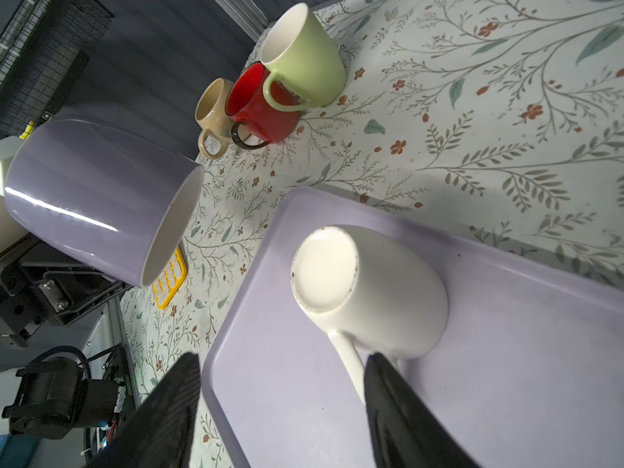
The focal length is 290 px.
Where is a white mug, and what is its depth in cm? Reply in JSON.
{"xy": [371, 293], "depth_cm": 16.8}
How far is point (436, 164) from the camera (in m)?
0.267
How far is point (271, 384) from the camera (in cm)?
29.7
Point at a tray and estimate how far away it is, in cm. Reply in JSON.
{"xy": [567, 371], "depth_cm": 16.3}
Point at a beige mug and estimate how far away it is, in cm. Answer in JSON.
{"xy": [215, 123], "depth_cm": 49.5}
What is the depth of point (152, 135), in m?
0.706
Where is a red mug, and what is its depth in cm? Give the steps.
Location: (267, 123)
Endpoints: (234, 83), (277, 141)
Apparent size = √((277 - 234)² + (141 - 83)²) = 72 px
True size ≈ 11.2 cm
Distance from the camera = focal length · true size / apparent size = 290 · 11.2 / 72 = 45.1 cm
